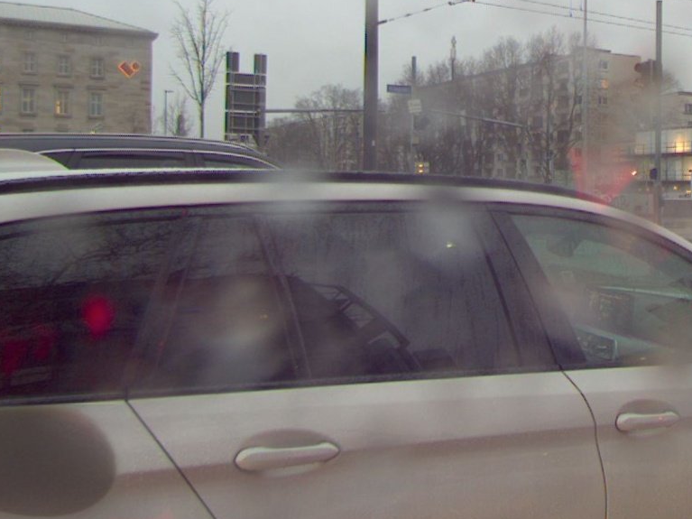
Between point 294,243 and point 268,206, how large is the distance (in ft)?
0.40

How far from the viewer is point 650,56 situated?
15.4m

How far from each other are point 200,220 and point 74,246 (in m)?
0.27

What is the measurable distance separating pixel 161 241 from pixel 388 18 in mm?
21641

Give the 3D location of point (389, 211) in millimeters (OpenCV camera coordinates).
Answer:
(113, -118, 2301)

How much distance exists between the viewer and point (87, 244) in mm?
2038

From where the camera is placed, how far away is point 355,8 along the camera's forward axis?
2277 cm

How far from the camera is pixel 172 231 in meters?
2.10

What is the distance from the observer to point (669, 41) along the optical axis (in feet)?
46.9

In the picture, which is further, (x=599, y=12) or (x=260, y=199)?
(x=599, y=12)

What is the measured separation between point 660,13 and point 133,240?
46.0ft

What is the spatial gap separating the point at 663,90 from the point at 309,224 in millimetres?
13726

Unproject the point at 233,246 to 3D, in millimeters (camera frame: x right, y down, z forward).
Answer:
(-262, -30, 2163)

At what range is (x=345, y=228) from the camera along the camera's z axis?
226 centimetres

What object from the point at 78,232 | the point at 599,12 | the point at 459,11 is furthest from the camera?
the point at 459,11

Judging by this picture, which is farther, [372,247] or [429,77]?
[429,77]

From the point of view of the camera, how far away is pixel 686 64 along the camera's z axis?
14.3m

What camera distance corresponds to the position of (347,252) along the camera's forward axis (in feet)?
7.66

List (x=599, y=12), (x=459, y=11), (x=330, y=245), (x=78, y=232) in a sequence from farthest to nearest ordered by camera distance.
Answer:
(x=459, y=11) > (x=599, y=12) > (x=330, y=245) > (x=78, y=232)

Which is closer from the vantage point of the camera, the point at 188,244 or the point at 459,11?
the point at 188,244

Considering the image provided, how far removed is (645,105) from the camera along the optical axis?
1518 centimetres

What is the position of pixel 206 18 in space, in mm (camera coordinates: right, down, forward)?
(-3449, -5784, 22360)

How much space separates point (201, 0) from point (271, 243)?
21.1 meters
